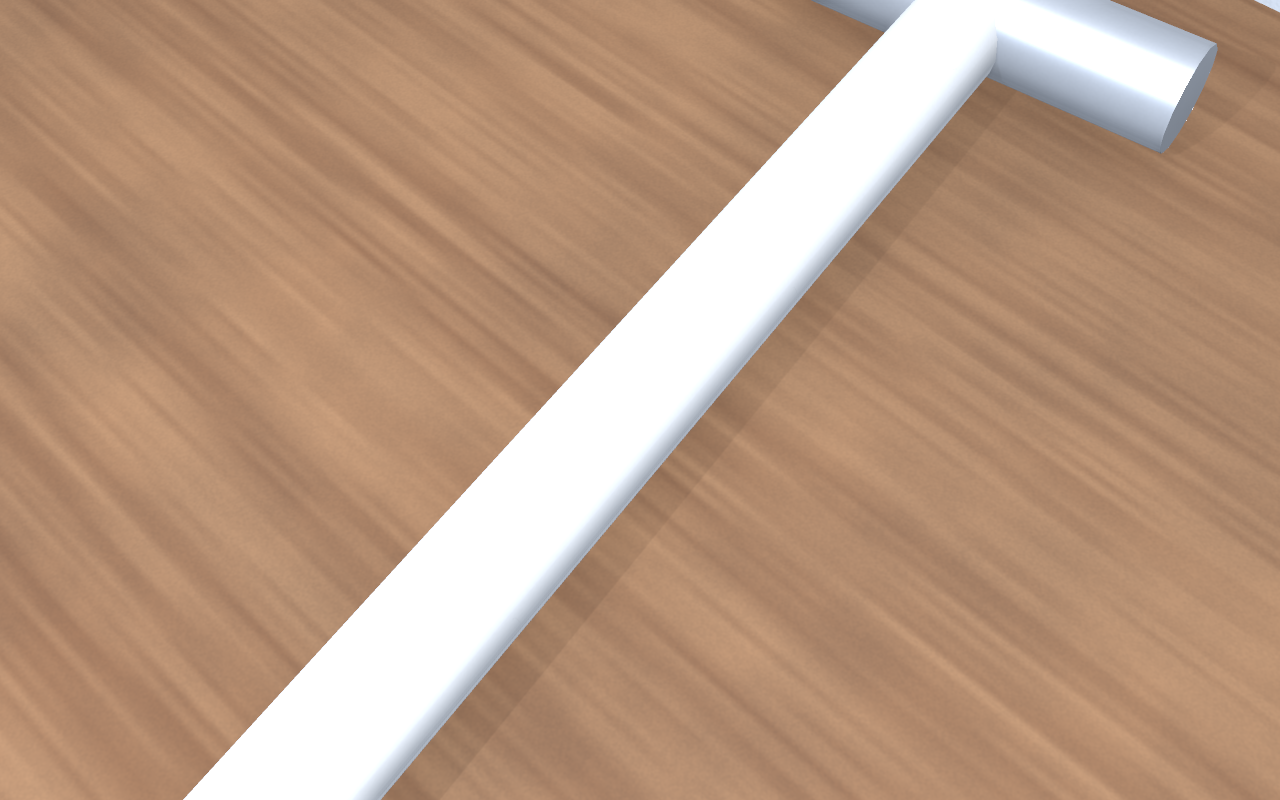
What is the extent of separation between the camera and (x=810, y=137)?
1.082 ft

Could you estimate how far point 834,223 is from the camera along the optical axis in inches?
12.68

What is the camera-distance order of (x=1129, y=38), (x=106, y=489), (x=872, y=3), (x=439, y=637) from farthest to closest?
(x=872, y=3) > (x=1129, y=38) > (x=106, y=489) > (x=439, y=637)

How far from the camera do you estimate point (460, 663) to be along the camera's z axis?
0.264 metres

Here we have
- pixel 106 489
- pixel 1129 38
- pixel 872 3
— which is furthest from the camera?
pixel 872 3

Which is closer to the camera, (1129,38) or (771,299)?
(771,299)

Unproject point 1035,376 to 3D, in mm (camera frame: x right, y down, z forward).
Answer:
(83, -5, 322)

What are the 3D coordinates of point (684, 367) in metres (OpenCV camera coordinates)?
(0.009, -0.006, 0.296)

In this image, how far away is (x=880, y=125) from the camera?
0.332m

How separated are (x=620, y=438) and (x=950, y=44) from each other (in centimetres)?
13.0

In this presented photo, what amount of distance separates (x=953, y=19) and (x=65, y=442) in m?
0.216

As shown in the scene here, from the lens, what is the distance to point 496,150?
0.363 meters

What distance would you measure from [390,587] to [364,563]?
0.031m

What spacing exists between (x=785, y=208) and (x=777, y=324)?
2.4cm

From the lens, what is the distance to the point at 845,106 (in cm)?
33.4

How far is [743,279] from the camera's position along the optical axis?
30.7cm

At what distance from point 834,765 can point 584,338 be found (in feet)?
0.354

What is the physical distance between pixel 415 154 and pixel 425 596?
136 millimetres

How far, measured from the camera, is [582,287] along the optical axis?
1.109 ft

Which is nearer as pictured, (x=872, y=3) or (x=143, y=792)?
(x=143, y=792)

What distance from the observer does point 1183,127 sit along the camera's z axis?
0.365 metres

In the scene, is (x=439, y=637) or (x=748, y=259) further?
(x=748, y=259)

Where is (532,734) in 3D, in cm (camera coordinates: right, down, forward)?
(-1.9, 6.1, 27.7)
